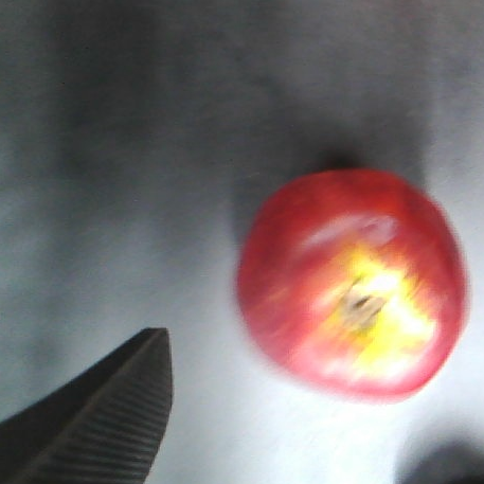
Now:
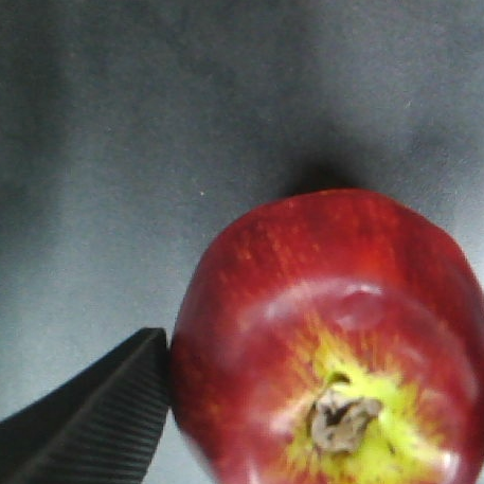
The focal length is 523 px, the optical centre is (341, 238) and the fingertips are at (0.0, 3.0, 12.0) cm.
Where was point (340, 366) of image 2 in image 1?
[363, 269]
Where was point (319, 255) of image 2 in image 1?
[350, 201]
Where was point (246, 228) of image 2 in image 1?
[298, 187]
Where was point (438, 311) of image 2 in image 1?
[428, 238]
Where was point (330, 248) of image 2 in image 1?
[358, 198]
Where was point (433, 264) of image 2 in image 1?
[424, 214]
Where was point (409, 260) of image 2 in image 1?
[408, 207]
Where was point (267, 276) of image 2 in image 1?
[314, 214]
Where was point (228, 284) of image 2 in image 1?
[286, 219]
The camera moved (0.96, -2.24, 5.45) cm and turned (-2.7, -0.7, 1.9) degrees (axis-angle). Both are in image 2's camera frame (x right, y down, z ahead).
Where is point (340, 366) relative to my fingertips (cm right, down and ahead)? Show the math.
Same point in image 1: (363, 269)
Lens distortion: small
Corrected for the turn = (363, 269) rotated by (2.7, 0.7, -1.9) degrees = (370, 243)
Shift in y = 243 - 366 = -123 px
Pixels from centre = 243 - 238 = 5 px
Depth = (focal length * move down - pixels from centre * move ahead) / shift = (523 * (-2.24) - 5 * 5.45) / (-123) = (-1171.52 - 27.25) / (-123) = -1198.77 / (-123) = 9.7 cm
Right of the camera = (x - centre x) * depth / focal length = (340 - 341) * 9.7 / 523 = 0.0 cm
Down from the camera = (y - centre y) * depth / focal length = (366 - 238) * 9.7 / 523 = 2.4 cm
From the fingertips = (right, down, depth) - fingertips = (0.0, 2.4, 9.7) - (0.0, 3.0, 12.0) = (0.0, -0.6, -2.3) cm
Is that point where the fingertips would close? maybe
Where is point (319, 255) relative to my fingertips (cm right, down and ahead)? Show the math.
Same point in image 1: (350, 201)
Lens distortion: small
Corrected for the turn = (350, 201) rotated by (2.7, 0.7, -1.9) degrees = (355, 176)
Shift in y = 176 - 255 = -79 px
Pixels from centre = 176 - 238 = -62 px
Depth = (focal length * move down - pixels from centre * move ahead) / shift = (523 * (-2.24) - (-62) * 5.45) / (-79) = (-1171.52 - (-337.9)) / (-79) = -833.62 / (-79) = 10.6 cm
Right of the camera = (x - centre x) * depth / focal length = (319 - 341) * 10.6 / 523 = -0.4 cm
Down from the camera = (y - centre y) * depth / focal length = (255 - 238) * 10.6 / 523 = 0.3 cm
From the fingertips = (right, down, depth) - fingertips = (-0.4, 0.3, 10.6) - (0.0, 3.0, 12.0) = (-0.4, -2.7, -1.4) cm
Is that point where the fingertips would close? no
